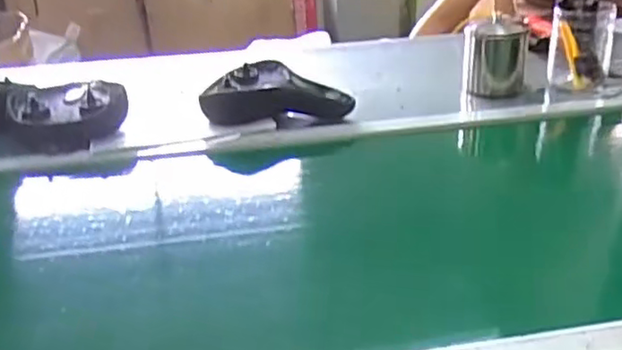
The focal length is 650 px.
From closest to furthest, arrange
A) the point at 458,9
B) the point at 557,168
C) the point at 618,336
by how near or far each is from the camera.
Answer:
the point at 618,336 → the point at 557,168 → the point at 458,9

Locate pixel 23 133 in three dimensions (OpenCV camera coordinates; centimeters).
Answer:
(-48.0, -7.0, 109.5)

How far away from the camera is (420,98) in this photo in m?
1.27

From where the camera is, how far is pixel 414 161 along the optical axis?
4.190 feet

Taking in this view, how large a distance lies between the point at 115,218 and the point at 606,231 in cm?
98.8

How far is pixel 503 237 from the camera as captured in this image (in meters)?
1.33

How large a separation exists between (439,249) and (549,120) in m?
0.34

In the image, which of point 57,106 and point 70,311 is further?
point 57,106

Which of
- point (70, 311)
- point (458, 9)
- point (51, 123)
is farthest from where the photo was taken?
point (458, 9)

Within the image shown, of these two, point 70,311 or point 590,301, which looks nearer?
point 70,311

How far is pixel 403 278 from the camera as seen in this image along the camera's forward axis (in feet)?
4.10

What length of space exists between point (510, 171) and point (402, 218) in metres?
0.26

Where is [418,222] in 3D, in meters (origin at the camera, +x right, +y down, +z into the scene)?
(0.212, 0.092, 1.283)

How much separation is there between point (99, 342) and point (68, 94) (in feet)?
2.06

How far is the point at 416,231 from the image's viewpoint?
128.2 cm

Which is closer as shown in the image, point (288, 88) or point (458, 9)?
point (288, 88)

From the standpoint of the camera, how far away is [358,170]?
1211mm

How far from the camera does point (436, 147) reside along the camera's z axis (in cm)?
129.6

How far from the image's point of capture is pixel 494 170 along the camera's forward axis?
4.365ft

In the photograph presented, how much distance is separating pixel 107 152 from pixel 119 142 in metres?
0.04

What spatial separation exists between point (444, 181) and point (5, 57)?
1.51m

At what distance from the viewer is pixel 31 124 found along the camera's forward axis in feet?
3.62

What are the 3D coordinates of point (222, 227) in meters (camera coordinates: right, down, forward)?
(-0.111, 0.066, 0.824)
